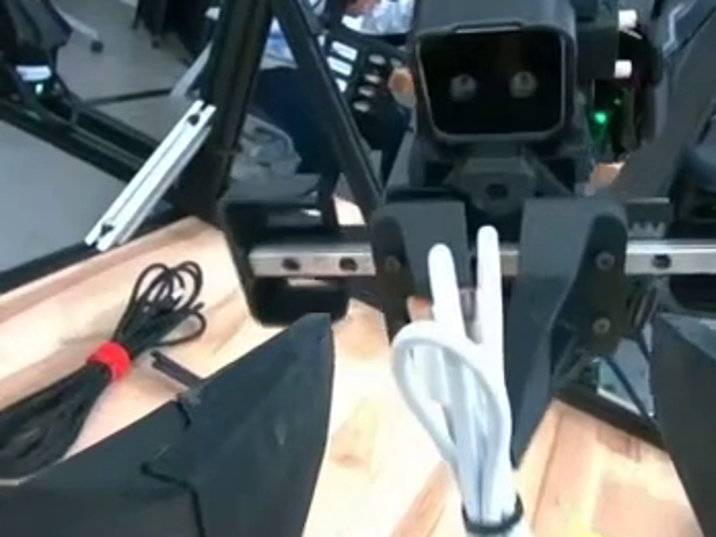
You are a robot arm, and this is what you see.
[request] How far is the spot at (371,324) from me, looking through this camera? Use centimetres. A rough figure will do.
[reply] 57 centimetres
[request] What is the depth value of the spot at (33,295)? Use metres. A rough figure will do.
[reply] 0.48 metres
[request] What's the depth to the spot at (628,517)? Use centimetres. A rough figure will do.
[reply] 45 centimetres
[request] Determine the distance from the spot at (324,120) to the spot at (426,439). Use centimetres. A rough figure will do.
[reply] 27 centimetres
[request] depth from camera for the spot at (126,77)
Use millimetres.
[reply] 3451 millimetres
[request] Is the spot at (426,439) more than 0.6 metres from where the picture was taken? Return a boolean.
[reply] false
